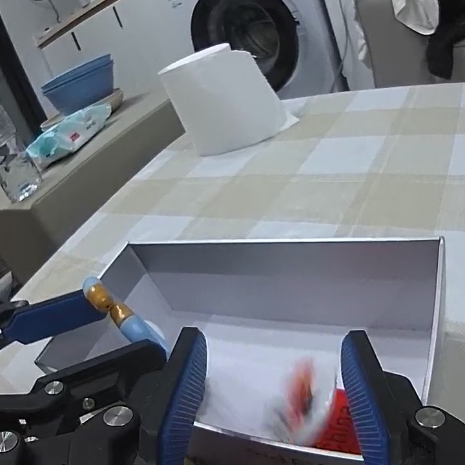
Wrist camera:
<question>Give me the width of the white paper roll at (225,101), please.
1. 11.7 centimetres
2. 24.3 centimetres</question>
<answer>1</answer>
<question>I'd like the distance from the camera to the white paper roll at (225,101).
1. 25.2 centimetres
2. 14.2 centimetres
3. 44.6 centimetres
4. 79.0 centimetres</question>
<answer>3</answer>
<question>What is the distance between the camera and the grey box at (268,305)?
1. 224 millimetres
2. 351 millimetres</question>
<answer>1</answer>
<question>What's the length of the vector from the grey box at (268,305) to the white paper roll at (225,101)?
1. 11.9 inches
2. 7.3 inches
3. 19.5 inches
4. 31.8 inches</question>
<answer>1</answer>
